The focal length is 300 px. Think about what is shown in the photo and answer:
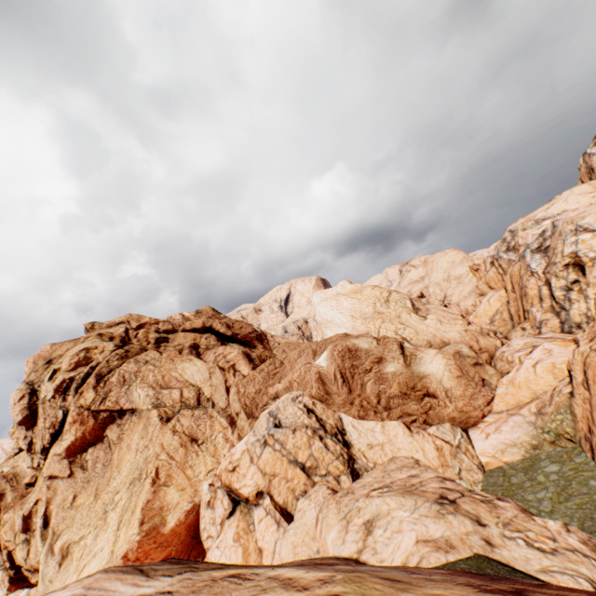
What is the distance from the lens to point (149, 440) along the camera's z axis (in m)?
27.4

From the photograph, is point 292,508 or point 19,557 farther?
point 19,557

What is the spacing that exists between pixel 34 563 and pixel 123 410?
41.0 ft

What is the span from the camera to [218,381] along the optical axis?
3469 centimetres

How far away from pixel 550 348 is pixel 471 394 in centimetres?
765

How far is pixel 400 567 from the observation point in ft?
7.51

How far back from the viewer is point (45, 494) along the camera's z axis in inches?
999

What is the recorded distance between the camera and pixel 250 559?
1966 cm

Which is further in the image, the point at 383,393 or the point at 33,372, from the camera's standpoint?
the point at 33,372

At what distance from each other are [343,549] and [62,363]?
35858mm

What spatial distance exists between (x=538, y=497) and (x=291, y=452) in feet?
52.5

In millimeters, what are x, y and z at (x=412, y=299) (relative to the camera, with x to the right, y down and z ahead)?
(14607, 179, 38156)

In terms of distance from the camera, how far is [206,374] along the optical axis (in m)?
34.5

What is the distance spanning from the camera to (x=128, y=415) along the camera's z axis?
98.2ft

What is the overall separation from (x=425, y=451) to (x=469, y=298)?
4691cm

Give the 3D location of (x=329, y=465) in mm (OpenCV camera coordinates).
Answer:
(2401, 12867, 22938)

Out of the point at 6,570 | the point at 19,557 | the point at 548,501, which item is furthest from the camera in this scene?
the point at 6,570

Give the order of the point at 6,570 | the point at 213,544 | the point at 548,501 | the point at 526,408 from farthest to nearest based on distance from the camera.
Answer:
the point at 6,570
the point at 526,408
the point at 213,544
the point at 548,501

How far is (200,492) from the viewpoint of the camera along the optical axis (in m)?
25.6

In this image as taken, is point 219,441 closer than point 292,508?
No

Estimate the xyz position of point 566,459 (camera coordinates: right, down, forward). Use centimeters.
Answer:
(1776, 1068, 1970)

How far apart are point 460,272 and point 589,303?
3734 centimetres

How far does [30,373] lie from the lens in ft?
102
